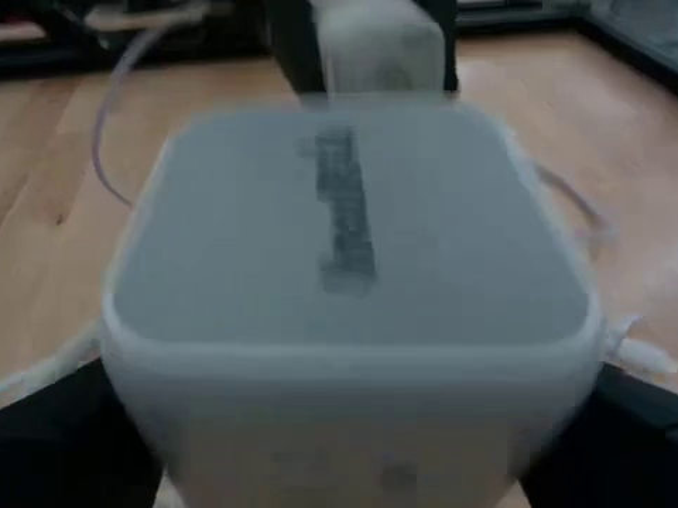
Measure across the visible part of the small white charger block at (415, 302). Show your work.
True size ≈ 5.6 cm
Edges: (105, 302), (596, 302)
Size in the image = 596 − 105 = 491 px
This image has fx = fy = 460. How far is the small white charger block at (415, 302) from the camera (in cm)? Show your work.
Depth = focal length × true size / size in the image = 460 × 5.6 / 491 = 5.2 cm
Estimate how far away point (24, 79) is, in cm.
46.2
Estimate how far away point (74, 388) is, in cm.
6.6
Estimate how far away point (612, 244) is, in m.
0.256
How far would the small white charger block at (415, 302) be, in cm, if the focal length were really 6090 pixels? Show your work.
Depth = focal length × true size / size in the image = 6090 × 5.6 / 491 = 69.5 cm
